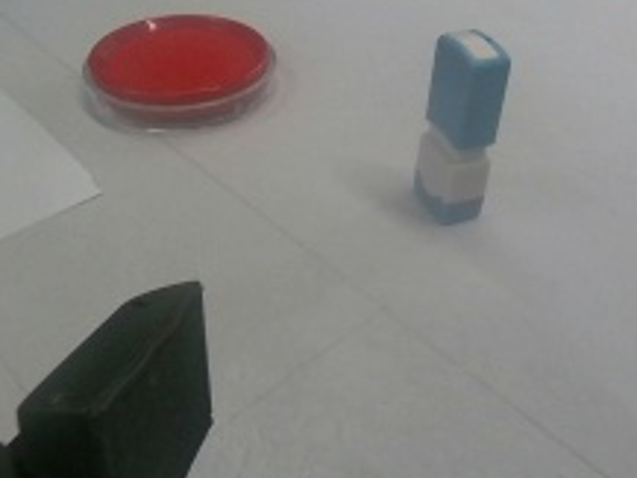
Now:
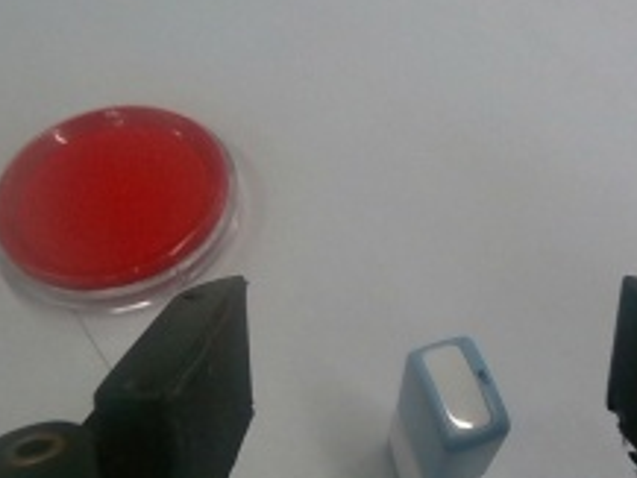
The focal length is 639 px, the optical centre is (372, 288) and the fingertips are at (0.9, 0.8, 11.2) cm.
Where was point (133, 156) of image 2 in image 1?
[194, 41]
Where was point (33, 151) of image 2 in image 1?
[120, 34]
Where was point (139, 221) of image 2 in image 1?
[203, 73]
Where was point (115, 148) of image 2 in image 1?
[181, 36]
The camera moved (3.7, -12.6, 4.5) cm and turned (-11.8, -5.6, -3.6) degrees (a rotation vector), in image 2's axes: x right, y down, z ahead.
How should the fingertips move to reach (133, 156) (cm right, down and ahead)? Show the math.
Same point in image 1: (194, 41)
Lens distortion: small
Corrected for the turn = (194, 41) rotated by (11.8, 5.6, 3.6) degrees = (265, -128)
Parallax in y = -128 - 156 = -284 px
Pixels from centre = -128 - 288 = -416 px
Depth = (focal length * move down - pixels from centre * move ahead) / parallax = (639 * (-12.6) - (-416) * 4.5) / (-284) = (-8051.4 - (-1872)) / (-284) = -6179.4 / (-284) = 21.8 cm
Right of the camera = (x - centre x) * depth / focal length = (133 - 372) * 21.8 / 639 = -8.2 cm
Down from the camera = (y - centre y) * depth / focal length = (156 - 288) * 21.8 / 639 = -4.5 cm
From the fingertips = (right, down, depth) - fingertips = (-8.2, -4.5, 21.8) - (0.9, 0.8, 11.2) = (-9.1, -5.3, 10.6) cm
Between the fingers? no
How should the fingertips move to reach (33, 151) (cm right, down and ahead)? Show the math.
Same point in image 1: (120, 34)
Lens distortion: small
Corrected for the turn = (120, 34) rotated by (11.8, 5.6, 3.6) degrees = (188, -138)
Parallax in y = -138 - 151 = -289 px
Pixels from centre = -138 - 288 = -426 px
Depth = (focal length * move down - pixels from centre * move ahead) / parallax = (639 * (-12.6) - (-426) * 4.5) / (-289) = (-8051.4 - (-1917)) / (-289) = -6134.4 / (-289) = 21.2 cm
Right of the camera = (x - centre x) * depth / focal length = (33 - 372) * 21.2 / 639 = -11.2 cm
Down from the camera = (y - centre y) * depth / focal length = (151 - 288) * 21.2 / 639 = -4.5 cm
From the fingertips = (right, down, depth) - fingertips = (-11.2, -4.5, 21.2) - (0.9, 0.8, 11.2) = (-12.1, -5.3, 10.0) cm
Between the fingers? no
